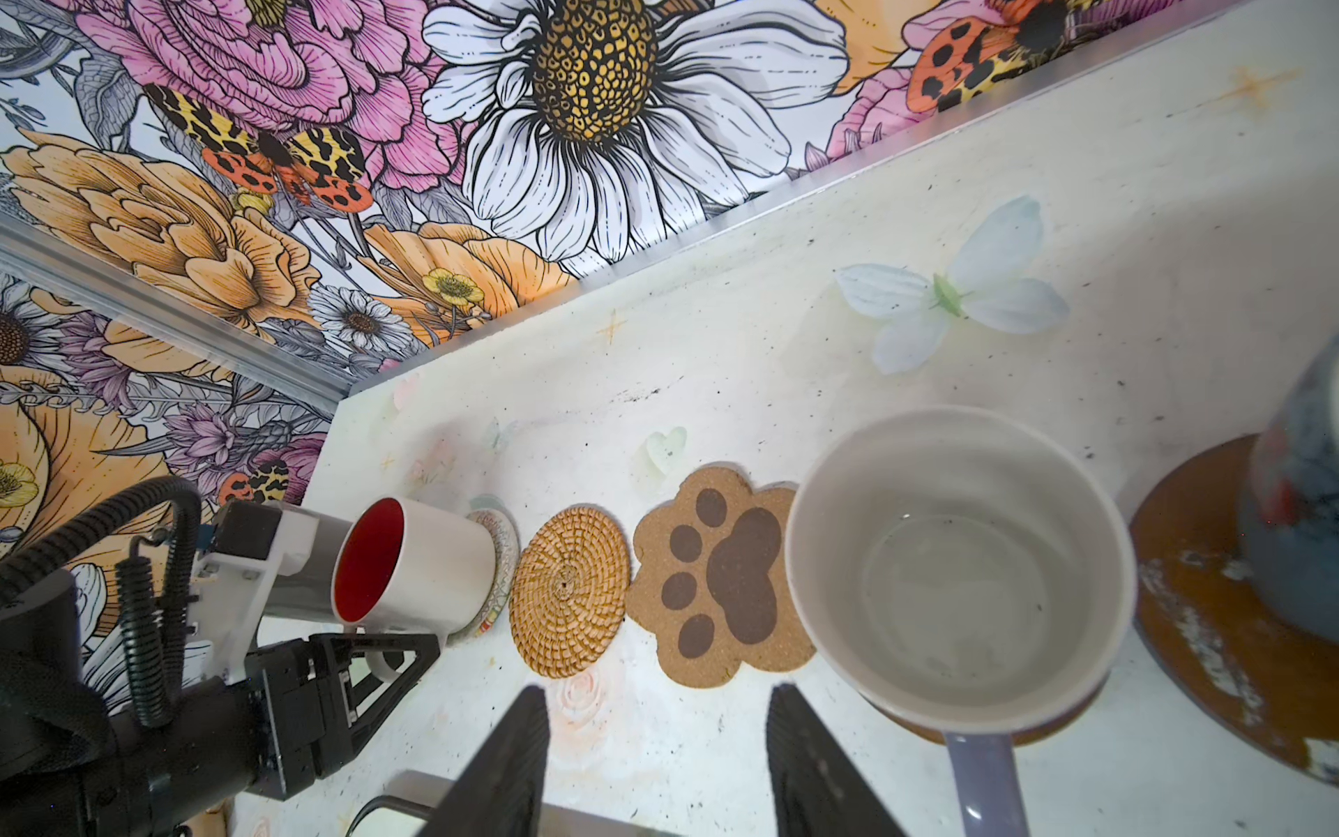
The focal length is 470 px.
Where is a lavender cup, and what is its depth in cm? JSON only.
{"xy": [957, 566], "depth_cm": 20.3}
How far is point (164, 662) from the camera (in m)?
0.211
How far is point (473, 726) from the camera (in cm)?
33.4
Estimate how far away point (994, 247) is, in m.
0.260
